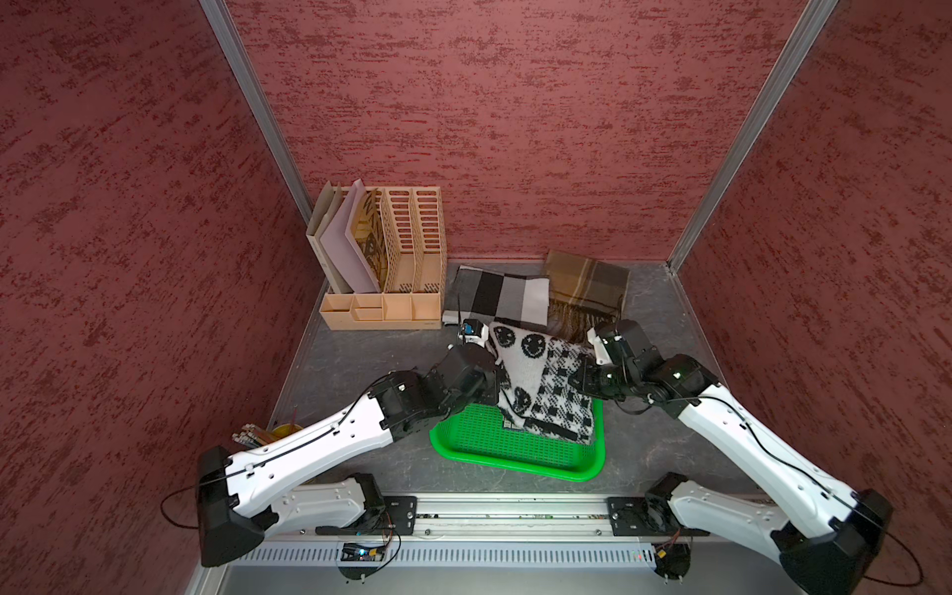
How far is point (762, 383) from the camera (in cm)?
87.6
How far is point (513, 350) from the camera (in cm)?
84.4
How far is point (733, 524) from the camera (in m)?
0.531
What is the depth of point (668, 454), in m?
0.842
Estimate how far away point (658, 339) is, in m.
1.042
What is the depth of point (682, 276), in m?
1.252
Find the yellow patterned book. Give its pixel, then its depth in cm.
(367, 234), 101.2 cm
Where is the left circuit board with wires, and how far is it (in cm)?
(351, 552), 73.1 cm
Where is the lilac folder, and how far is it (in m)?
(354, 272), 1.012 m
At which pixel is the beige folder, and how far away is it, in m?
(336, 284), 0.993 m
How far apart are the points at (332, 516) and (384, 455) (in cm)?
24.9
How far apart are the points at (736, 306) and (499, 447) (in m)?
0.735
